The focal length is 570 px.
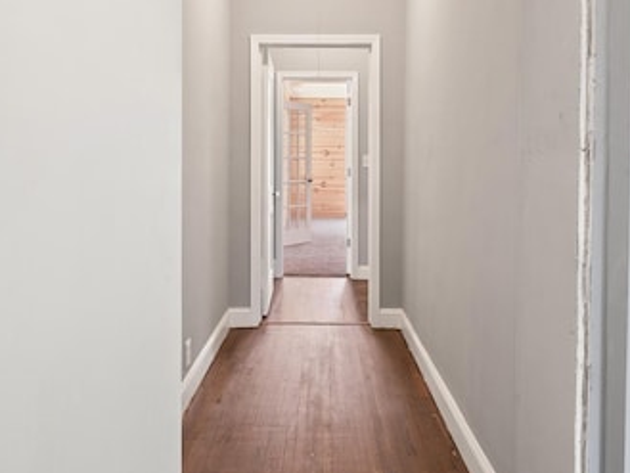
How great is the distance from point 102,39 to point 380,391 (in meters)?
2.60

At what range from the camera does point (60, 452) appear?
2.53 ft

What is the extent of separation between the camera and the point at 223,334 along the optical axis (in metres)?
3.92

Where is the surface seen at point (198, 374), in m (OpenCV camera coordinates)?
(-0.63, 0.73, 3.14)

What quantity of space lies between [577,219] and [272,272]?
14.7ft

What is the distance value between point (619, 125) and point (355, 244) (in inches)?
196

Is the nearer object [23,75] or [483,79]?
[23,75]

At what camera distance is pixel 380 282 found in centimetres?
421

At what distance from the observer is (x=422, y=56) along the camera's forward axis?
3316 mm

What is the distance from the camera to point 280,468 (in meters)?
2.32

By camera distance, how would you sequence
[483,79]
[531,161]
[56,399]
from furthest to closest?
[483,79], [531,161], [56,399]

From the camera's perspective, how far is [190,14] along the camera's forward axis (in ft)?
9.26

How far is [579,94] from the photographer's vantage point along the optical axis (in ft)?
3.79

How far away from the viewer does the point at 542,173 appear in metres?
1.36

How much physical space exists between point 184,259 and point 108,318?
1.95 meters

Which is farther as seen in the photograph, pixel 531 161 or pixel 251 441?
pixel 251 441

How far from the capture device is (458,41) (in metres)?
2.45

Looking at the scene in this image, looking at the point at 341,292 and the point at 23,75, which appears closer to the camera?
the point at 23,75

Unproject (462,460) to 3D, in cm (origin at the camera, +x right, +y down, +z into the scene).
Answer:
(59, 88, 238)

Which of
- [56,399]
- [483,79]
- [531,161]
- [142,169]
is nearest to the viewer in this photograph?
[56,399]

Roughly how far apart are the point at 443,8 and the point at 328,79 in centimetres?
269

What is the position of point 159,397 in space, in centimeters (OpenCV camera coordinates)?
(-30, 31, 115)

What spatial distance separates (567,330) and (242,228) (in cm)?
313
